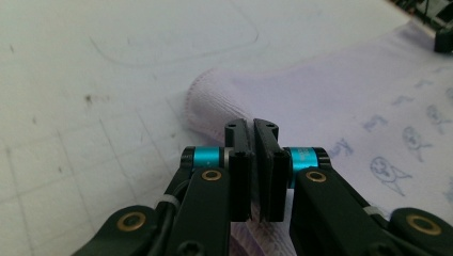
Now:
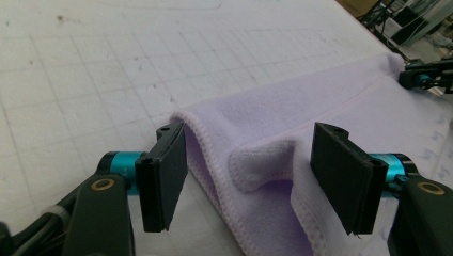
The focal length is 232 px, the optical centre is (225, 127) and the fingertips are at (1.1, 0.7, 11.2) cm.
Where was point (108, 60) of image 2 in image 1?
[142, 145]
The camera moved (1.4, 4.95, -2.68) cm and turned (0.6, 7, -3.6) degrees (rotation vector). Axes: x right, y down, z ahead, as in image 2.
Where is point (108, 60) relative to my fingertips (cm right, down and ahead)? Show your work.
In image 1: (142, 145)
Lens distortion: small
Corrected for the turn = (142, 145) rotated by (-0.6, -7, 3.6) degrees = (107, 142)
Shift in y = 142 - 60 = 82 px
Pixels from centre = 142 - 127 = 15 px
Depth = (focal length * move down - pixels from centre * move ahead) / shift = (232 * 4.95 - 15 * (-2.68)) / 82 = (1148.4 - (-40.2)) / 82 = 1188.6 / 82 = 14.5 cm
Right of the camera = (x - centre x) * depth / focal length = (108 - 225) * 14.5 / 232 = -7.3 cm
Down from the camera = (y - centre y) * depth / focal length = (60 - 127) * 14.5 / 232 = -4.2 cm
Offset = (right, down, depth) - fingertips = (-7.3, -4.2, 14.5) - (1.1, 0.7, 11.2) = (-8.4, -4.9, 3.3) cm
Would closing now pinch that exact spot? no
